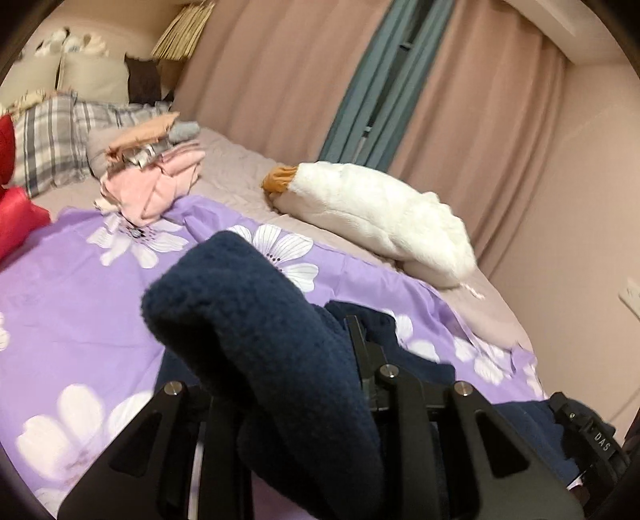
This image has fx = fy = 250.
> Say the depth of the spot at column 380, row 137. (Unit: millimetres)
1090 mm
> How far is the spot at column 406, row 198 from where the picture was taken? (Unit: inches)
22.5 in
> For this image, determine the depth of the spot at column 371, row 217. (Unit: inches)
21.5 in
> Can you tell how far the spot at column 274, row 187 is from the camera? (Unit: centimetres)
63.2 cm
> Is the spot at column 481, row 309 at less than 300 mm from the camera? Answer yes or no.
no
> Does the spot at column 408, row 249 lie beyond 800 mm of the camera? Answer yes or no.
no
